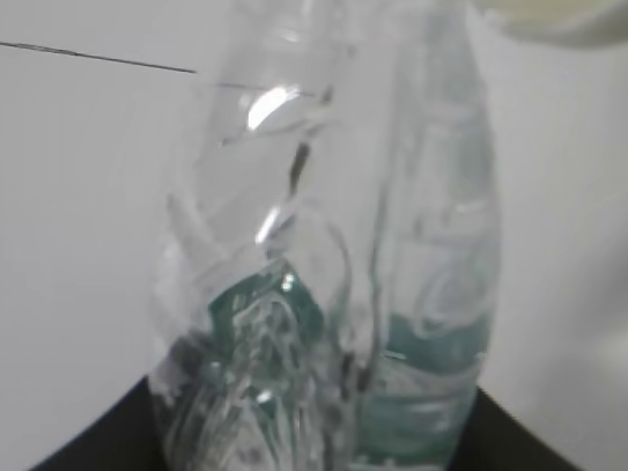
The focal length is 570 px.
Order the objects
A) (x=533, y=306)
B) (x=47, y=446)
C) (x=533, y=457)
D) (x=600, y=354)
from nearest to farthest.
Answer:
(x=533, y=457), (x=600, y=354), (x=533, y=306), (x=47, y=446)

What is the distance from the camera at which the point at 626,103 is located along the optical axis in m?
0.195

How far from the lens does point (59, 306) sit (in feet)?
1.235

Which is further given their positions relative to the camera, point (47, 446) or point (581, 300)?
point (47, 446)

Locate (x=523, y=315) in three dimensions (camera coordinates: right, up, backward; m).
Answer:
(0.086, -0.032, -0.238)

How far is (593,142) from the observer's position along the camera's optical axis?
0.208m

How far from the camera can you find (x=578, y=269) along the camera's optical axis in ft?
0.689

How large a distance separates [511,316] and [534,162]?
6.5cm

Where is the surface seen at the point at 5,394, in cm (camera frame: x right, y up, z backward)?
(-19.9, -10.2, -37.1)

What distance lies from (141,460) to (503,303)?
0.675ft

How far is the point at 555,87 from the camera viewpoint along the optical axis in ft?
0.759

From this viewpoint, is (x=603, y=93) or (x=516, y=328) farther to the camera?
(x=516, y=328)

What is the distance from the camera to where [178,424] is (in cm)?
9.3

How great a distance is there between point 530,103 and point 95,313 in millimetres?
291

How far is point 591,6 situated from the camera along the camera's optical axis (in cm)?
21.4

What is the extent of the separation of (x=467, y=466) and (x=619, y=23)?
182 mm

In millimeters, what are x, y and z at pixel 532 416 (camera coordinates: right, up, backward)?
(85, -70, -228)

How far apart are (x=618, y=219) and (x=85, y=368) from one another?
1.052 ft

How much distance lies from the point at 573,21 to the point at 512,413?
0.159 metres

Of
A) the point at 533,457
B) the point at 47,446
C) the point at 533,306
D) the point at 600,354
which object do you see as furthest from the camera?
the point at 47,446

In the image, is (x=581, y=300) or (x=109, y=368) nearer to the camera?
(x=581, y=300)

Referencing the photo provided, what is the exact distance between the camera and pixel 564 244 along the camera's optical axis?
8.58 inches

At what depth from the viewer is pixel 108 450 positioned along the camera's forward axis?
77 mm
